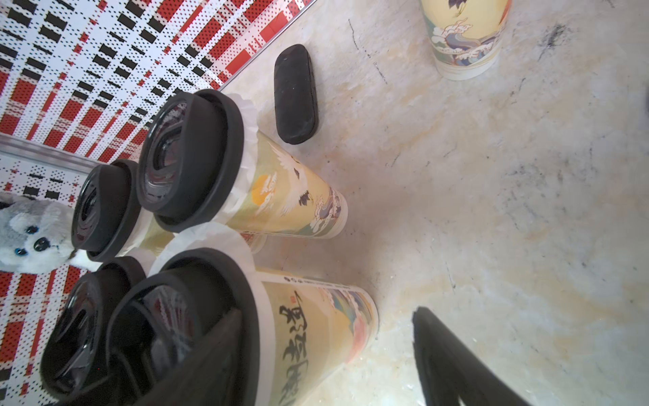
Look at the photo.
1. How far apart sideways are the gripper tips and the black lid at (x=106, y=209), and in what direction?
Approximately 6.9 inches left.
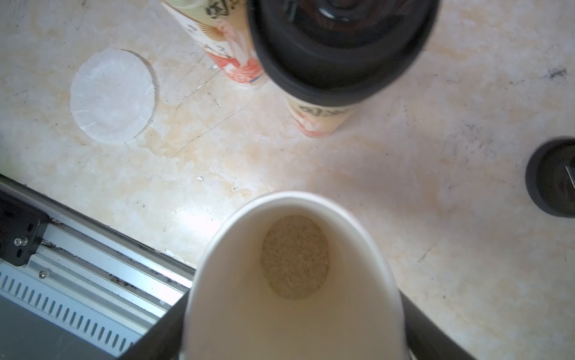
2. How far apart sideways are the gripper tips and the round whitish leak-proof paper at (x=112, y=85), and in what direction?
Approximately 9.7 inches left.
